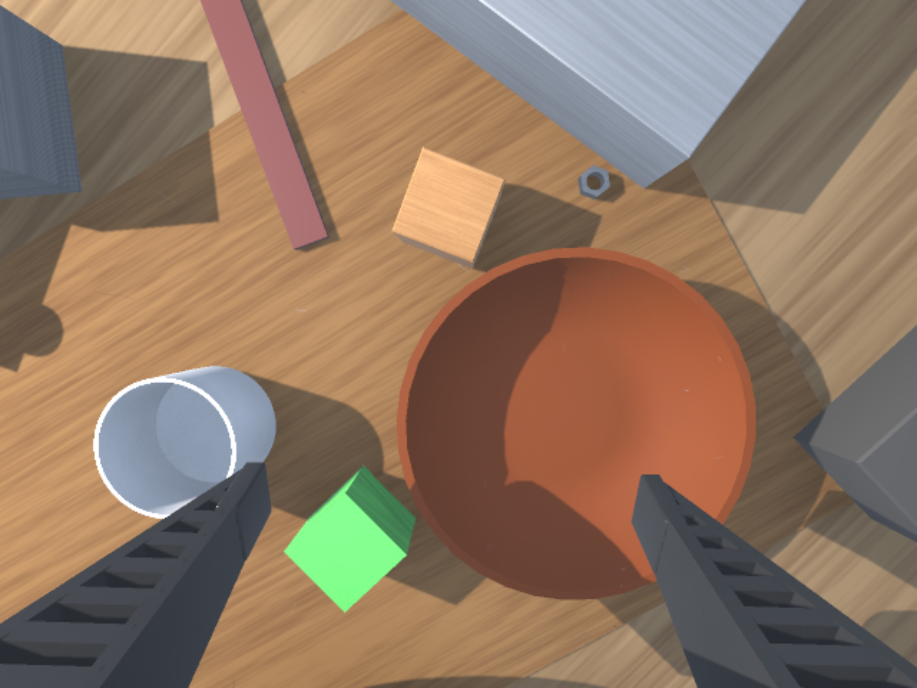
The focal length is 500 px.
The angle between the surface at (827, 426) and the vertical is 0°.
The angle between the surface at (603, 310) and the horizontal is 39°.
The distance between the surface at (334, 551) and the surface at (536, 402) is 86 millimetres.
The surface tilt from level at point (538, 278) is 57°.
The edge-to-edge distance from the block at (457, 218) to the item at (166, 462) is 77 millimetres.
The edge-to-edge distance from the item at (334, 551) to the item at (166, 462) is 27 millimetres.
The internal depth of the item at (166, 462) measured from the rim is 29 millimetres.
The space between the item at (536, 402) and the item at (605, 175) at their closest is 30 millimetres.
